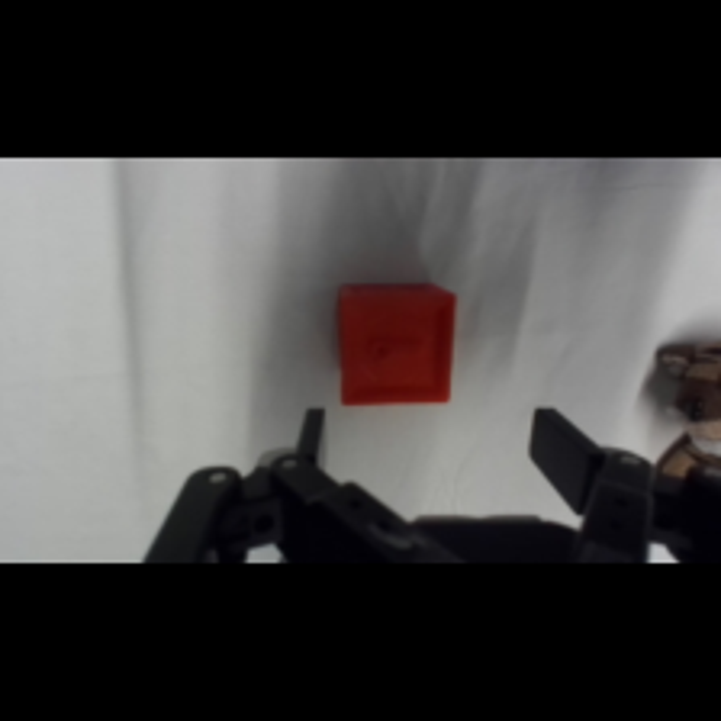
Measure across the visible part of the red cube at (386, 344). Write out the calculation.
Real size ≈ 5.3 cm
Edge pixels: (339, 344), (452, 344)
Apparent size = 452 - 339 = 113 px
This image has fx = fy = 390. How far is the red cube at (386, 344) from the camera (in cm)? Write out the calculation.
Distance from the camera = focal length · real size / apparent size = 390 · 5.3 / 113 = 18.3 cm
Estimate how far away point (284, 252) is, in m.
0.221
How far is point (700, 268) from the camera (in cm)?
22.9
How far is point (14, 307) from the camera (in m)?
0.226
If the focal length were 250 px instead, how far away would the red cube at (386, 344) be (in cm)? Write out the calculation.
Distance from the camera = focal length · real size / apparent size = 250 · 5.3 / 113 = 11.7 cm
